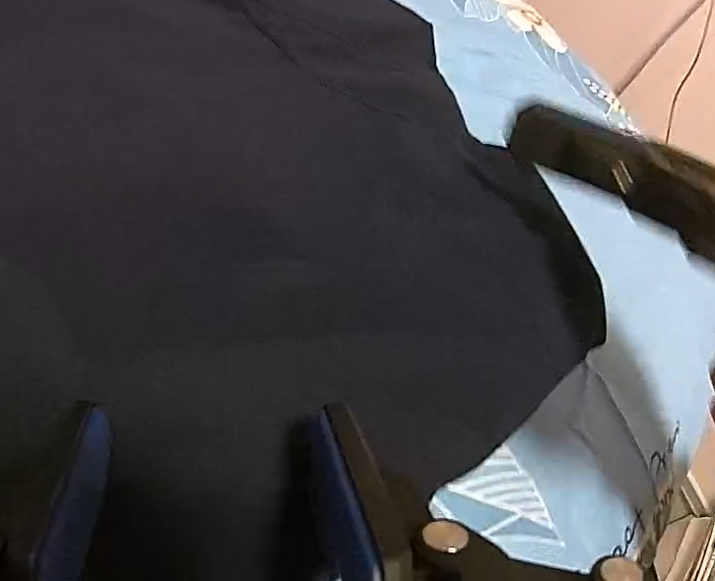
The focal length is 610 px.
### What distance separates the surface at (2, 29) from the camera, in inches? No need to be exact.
The camera is 6 inches from the surface at (2, 29).

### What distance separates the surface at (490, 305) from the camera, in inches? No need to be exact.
The camera is 8 inches from the surface at (490, 305).

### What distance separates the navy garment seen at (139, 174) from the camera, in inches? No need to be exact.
The camera is 6 inches from the navy garment seen at (139, 174).

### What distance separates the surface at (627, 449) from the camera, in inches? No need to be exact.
The camera is 10 inches from the surface at (627, 449).

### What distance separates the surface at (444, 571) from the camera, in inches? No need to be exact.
The camera is 3 inches from the surface at (444, 571).

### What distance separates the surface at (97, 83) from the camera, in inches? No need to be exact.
The camera is 7 inches from the surface at (97, 83).

